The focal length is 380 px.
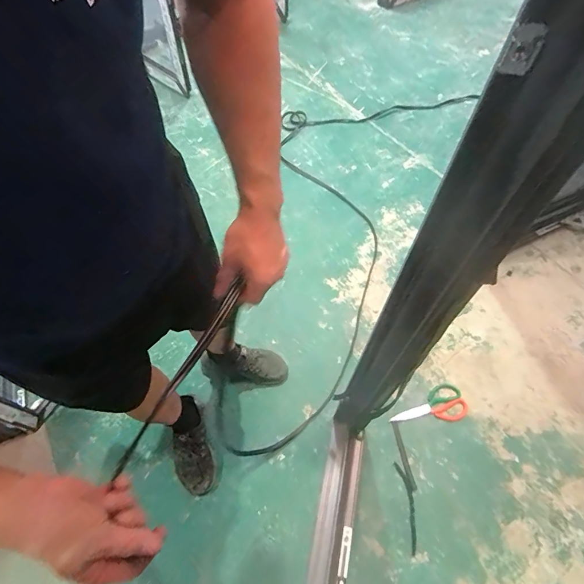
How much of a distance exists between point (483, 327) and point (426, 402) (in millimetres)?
361

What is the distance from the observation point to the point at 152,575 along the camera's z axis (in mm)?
923

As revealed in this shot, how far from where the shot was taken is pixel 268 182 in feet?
1.503

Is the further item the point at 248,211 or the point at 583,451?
the point at 583,451

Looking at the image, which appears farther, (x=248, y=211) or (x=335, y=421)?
(x=335, y=421)

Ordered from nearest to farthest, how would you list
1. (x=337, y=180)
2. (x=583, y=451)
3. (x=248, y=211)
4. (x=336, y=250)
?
(x=248, y=211)
(x=583, y=451)
(x=336, y=250)
(x=337, y=180)

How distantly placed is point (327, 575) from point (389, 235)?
115.0cm

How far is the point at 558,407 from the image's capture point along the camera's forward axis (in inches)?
46.42

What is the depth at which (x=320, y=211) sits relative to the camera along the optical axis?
161.4 cm

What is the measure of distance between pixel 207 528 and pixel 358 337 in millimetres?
716

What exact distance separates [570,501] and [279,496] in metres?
0.785

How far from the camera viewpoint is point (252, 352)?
1.184 m

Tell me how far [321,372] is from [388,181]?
943 millimetres

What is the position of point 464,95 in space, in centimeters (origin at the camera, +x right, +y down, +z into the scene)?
(90.0, -102.2, 201.9)

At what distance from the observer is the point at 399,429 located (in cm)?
114.4

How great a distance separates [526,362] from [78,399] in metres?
1.272

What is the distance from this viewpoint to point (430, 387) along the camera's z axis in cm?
121.7

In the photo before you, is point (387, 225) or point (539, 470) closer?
point (539, 470)

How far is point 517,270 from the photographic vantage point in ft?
4.758

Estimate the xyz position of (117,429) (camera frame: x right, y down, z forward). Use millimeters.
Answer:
(-527, 414, 1139)

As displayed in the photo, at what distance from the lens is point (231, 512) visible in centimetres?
103.2

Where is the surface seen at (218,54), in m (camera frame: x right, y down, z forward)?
(-0.070, -0.226, 0.365)

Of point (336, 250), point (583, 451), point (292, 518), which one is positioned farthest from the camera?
point (336, 250)
